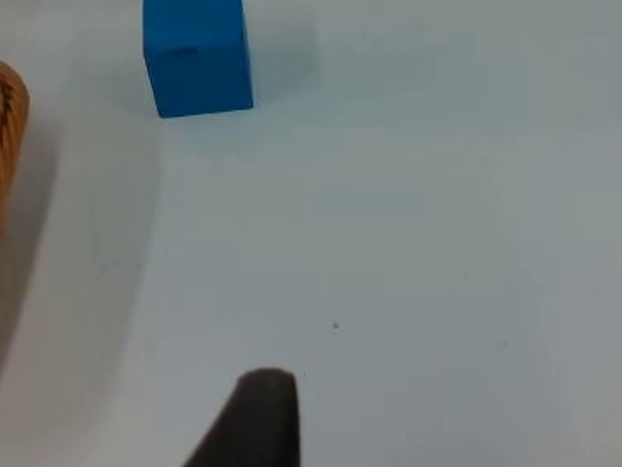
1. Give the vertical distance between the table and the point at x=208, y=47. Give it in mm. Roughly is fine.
It's 47 mm up.
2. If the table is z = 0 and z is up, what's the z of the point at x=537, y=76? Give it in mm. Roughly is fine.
It's 0 mm up.
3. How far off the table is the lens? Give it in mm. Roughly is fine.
The camera is at 384 mm.
